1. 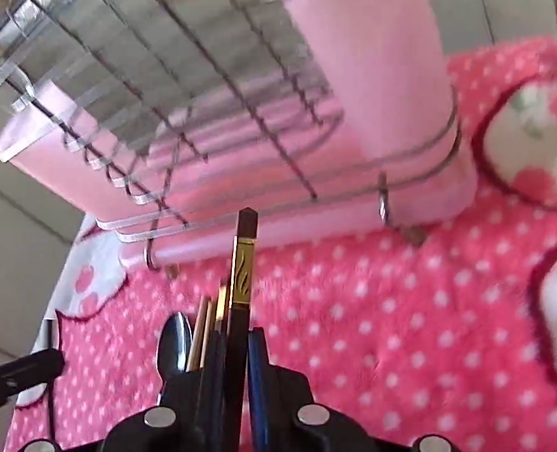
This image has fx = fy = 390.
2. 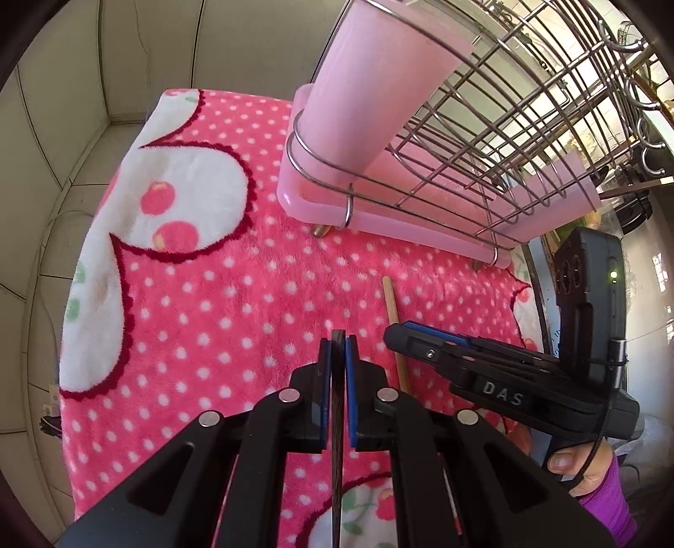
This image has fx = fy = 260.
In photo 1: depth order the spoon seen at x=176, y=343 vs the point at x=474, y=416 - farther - the spoon seen at x=176, y=343
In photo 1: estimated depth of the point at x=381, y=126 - 6.8 inches
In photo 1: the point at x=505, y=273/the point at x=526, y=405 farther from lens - the point at x=505, y=273
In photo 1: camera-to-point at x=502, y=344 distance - 6.3 inches
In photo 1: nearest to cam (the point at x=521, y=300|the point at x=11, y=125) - the point at x=521, y=300
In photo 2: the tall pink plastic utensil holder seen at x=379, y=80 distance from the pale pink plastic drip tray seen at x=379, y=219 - 4.2 inches
